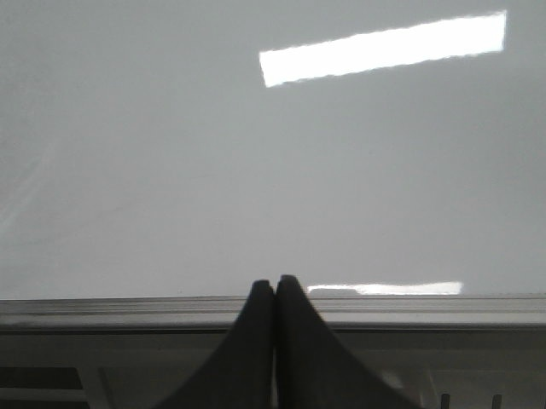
What depth does the camera see the point at (525, 130) at?
=> 280 mm.
What depth does the camera see the point at (180, 23) at?
=> 342 mm.
What depth does the camera see the point at (263, 351) at?
=> 78 mm.
What depth does the camera see the point at (48, 226) at?
=> 321 mm.
What depth does the camera see the point at (16, 48) at?
=> 363 mm.
What depth does the camera see the point at (161, 90) at?
=> 332 mm.
I'd like the distance from the camera to the point at (12, 270).
=> Somewhere near 317 mm.
